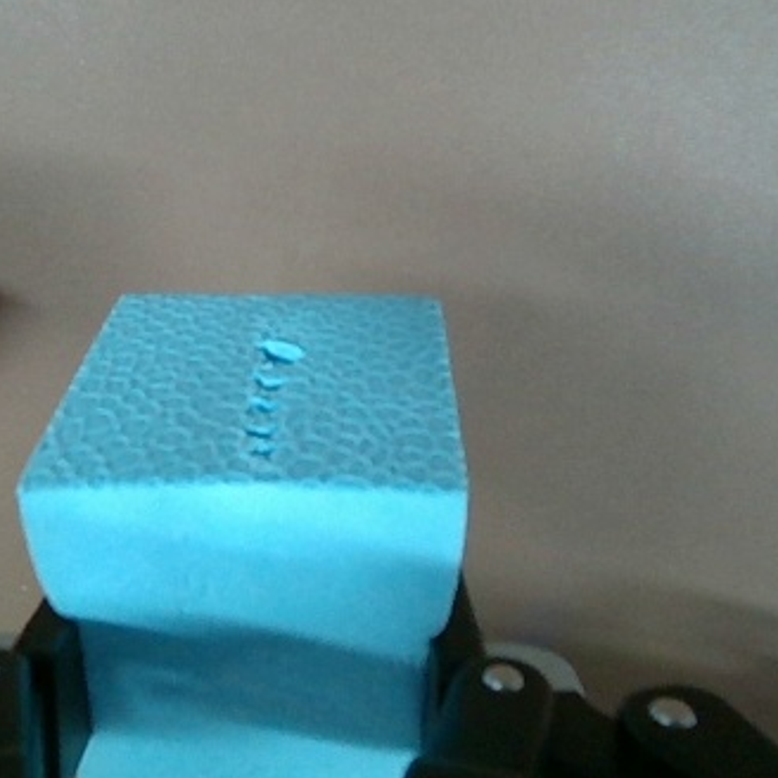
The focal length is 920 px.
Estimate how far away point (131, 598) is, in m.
0.125
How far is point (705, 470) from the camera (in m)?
0.354
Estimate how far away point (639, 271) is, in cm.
33.3
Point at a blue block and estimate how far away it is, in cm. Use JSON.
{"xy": [245, 485], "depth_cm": 11.6}
